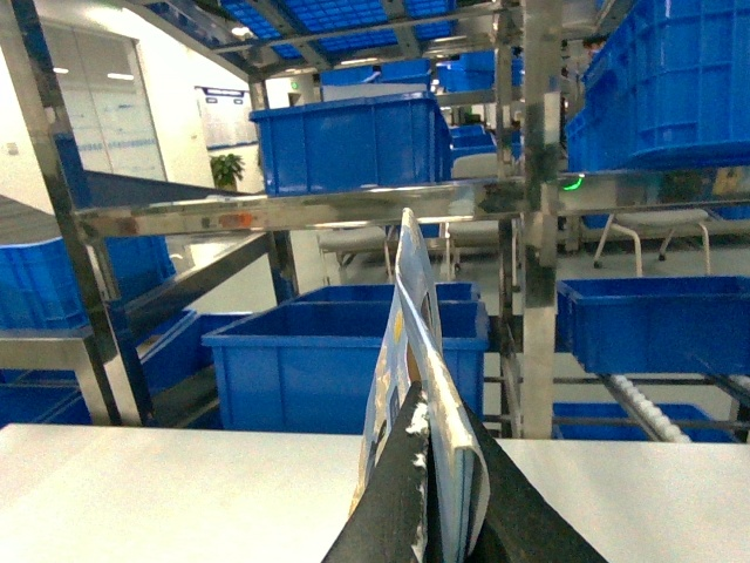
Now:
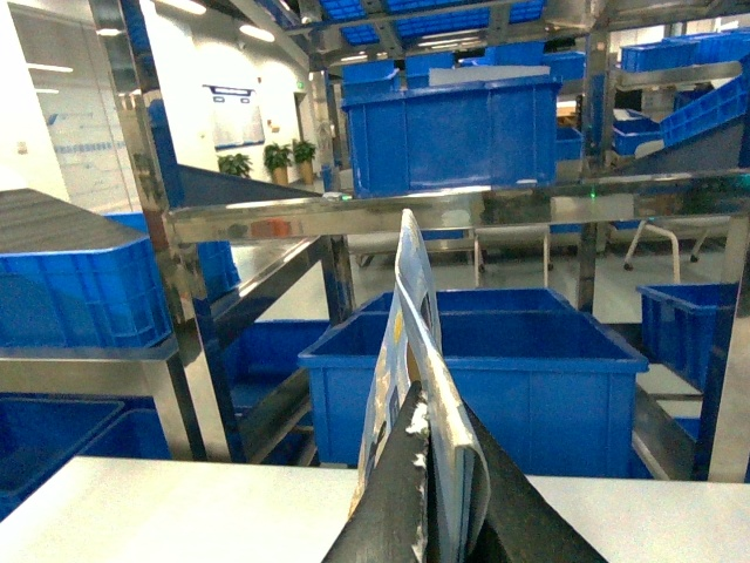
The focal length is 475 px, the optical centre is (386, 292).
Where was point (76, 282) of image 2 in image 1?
[10, 272]
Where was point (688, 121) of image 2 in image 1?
[579, 128]
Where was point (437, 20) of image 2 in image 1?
[357, 38]
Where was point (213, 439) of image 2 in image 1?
[127, 407]
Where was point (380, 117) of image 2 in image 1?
[283, 128]
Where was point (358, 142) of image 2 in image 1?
[264, 150]
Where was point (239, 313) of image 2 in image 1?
[162, 302]
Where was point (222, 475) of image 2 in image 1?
[129, 437]
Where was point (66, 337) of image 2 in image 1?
[4, 320]
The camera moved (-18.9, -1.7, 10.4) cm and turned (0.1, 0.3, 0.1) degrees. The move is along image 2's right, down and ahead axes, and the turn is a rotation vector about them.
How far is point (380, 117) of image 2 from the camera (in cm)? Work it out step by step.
Same point in image 1: (283, 128)
Lens distortion: small
Corrected for the turn = (283, 128) rotated by (-0.1, -0.3, -0.1) degrees = (280, 129)
Parallax in x = 280 − 380 = -100 px
Pixels from centre = 280 − 386 = -106 px
Depth = (focal length × move right − pixels from centre × move ahead) / parallax = (475 × (-18.9) − (-106) × 10.4) / (-100) = (-8977.5 − (-1102.4)) / (-100) = -7875.1 / (-100) = 78.8 cm
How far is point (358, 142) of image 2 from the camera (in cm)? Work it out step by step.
Same point in image 1: (264, 150)
Lens distortion: small
Corrected for the turn = (264, 150) rotated by (-0.1, -0.3, -0.1) degrees = (261, 151)
Parallax in x = 261 − 358 = -97 px
Pixels from centre = 261 − 386 = -125 px
Depth = (focal length × move right − pixels from centre × move ahead) / parallax = (475 × (-18.9) − (-125) × 10.4) / (-97) = (-8977.5 − (-1300)) / (-97) = -7677.5 / (-97) = 79.1 cm
